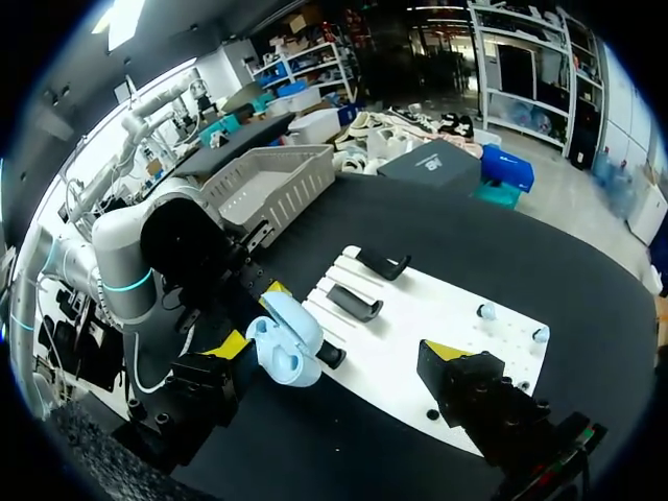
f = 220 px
[request] Please report the distance between the lens and the point at 376,122.
[reply] ~940mm.
[request] How far is the point at 510,173 from where the picture was taken?
[reply] ~831mm.
[request] What's the extra depth of the point at 432,96 beyond the point at 239,329?
[reply] ~2751mm.
[request] Say which is nearer to the lens: the point at 349,244 or the point at 443,285.
[reply] The point at 443,285.
[request] Not the pixel distance, the real one: how far is the point at 443,285 from the point at 376,122?
[reply] ~1017mm.
[request] Report the depth value at the point at 481,404.
[reply] ~48mm.
